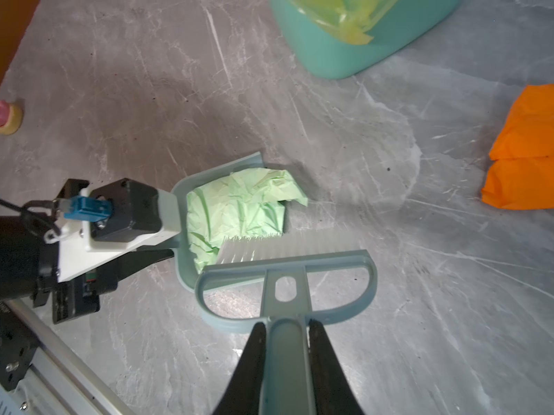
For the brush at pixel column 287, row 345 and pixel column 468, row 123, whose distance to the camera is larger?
Looking at the brush at pixel column 287, row 345 and pixel column 468, row 123, the one further back is pixel column 468, row 123.
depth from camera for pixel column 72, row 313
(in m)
The estimated depth of pixel column 72, row 313 from the camera is 0.182 meters.
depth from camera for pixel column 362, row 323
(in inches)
Measured from the camera, pixel column 362, row 323 is 8.6 inches away.
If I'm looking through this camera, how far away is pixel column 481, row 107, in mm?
The z-distance from the camera to pixel column 481, row 107 is 209 millimeters.
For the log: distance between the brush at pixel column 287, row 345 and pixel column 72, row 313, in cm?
The segment joining the brush at pixel column 287, row 345 and pixel column 72, row 313 has a length of 18.8 centimeters.
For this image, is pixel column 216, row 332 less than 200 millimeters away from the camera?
No.
